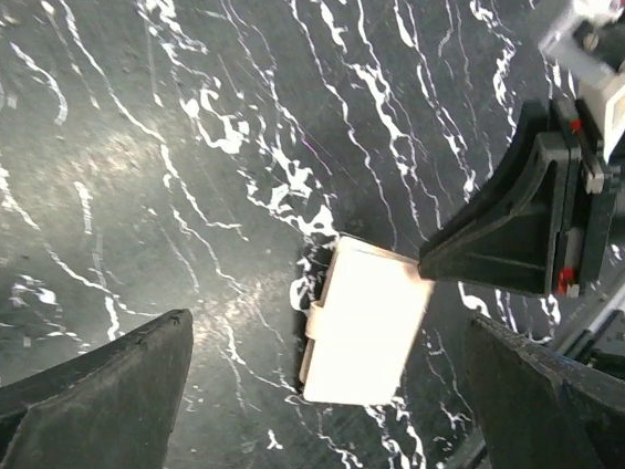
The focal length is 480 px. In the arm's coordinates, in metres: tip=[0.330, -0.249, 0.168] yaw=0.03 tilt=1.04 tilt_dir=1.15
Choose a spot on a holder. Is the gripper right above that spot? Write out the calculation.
Holder: at (365, 325)
Spot straight below the gripper: (167, 295)
Offset right in the image ≈ 0.125 m
Offset up in the image ≈ -0.023 m
Image right, in the arm's axes = (cos(yaw), sin(yaw)) = (cos(0.03), sin(0.03)) = (1.000, 0.030)
Image up, in the arm's axes = (-sin(yaw), cos(yaw)) = (-0.030, 1.000)
Move = offset right × image right + offset up × image up = 0.125 × (1.000, 0.030) + (-0.023) × (-0.030, 1.000) = (0.126, -0.019) m
Goal = tip + move = (0.330, -0.249) + (0.126, -0.019) = (0.456, -0.268) m
Distance to move = √(0.126² + (-0.019)²) = 0.127 m
Lined up (within 0.02 m)? 0.127 ≥ 0.02, so no
